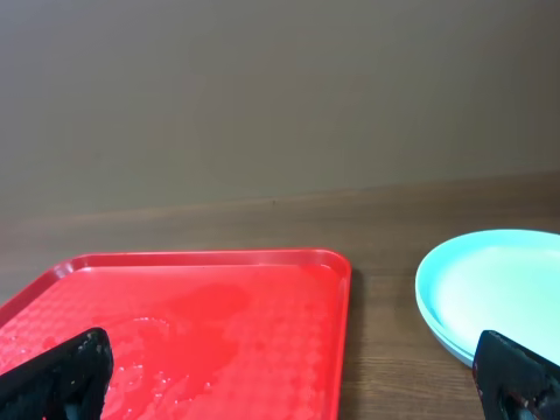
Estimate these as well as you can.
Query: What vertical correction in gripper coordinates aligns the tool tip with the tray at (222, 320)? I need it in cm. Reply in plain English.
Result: The gripper's vertical error to the tray at (222, 320), expressed in its own frame, is 19.2 cm down.
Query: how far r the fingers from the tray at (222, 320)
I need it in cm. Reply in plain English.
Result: Right now, the tray at (222, 320) is 31.0 cm from the gripper tips.
